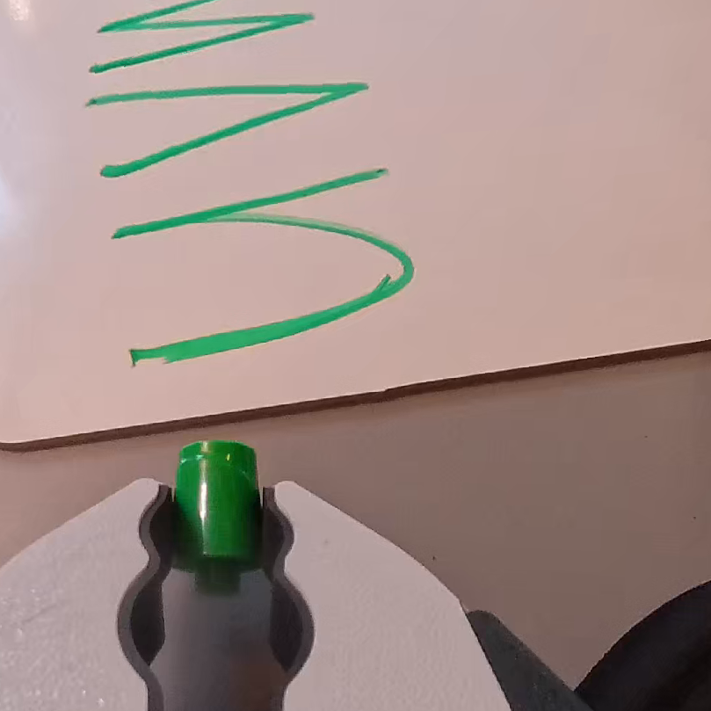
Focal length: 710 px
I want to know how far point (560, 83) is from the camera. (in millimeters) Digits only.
236
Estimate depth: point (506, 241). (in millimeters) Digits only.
202
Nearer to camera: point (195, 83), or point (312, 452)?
point (312, 452)
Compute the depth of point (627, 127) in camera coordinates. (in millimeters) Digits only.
226
